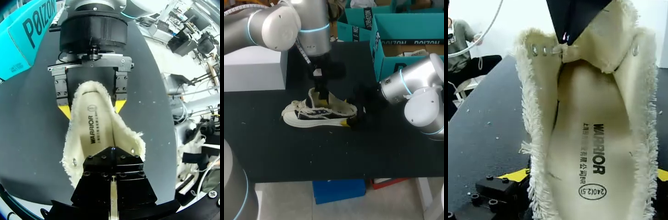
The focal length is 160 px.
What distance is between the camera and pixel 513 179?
0.280 feet

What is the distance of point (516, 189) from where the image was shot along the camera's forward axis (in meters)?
0.077

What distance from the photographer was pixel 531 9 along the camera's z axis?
1.232 m

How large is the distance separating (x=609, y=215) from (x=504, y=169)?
0.333 ft

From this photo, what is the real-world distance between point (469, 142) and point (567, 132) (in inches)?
5.07

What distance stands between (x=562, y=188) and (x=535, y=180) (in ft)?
0.081

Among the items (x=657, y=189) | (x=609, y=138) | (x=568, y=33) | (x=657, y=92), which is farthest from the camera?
(x=657, y=92)

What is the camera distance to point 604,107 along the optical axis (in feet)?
0.442

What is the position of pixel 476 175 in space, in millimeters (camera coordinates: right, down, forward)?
(-85, 63, 133)

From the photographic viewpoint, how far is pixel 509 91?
24.8cm

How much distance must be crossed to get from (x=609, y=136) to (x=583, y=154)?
0.083ft

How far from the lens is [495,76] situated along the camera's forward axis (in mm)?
313

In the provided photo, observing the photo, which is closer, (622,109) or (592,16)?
(592,16)

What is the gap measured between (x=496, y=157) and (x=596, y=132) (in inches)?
4.04

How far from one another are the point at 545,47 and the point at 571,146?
3.34 inches

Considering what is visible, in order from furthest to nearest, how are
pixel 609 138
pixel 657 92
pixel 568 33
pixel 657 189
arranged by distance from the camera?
pixel 657 92 > pixel 609 138 > pixel 568 33 > pixel 657 189

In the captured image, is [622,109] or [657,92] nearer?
[622,109]

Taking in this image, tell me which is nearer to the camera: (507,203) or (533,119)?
(507,203)

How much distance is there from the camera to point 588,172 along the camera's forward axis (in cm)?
9.9

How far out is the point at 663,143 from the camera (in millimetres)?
128

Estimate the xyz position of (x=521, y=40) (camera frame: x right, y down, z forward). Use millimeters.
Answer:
(-26, -45, 95)

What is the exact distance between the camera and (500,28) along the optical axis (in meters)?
1.371

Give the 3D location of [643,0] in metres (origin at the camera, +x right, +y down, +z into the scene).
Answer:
(0.707, -1.024, 1.011)
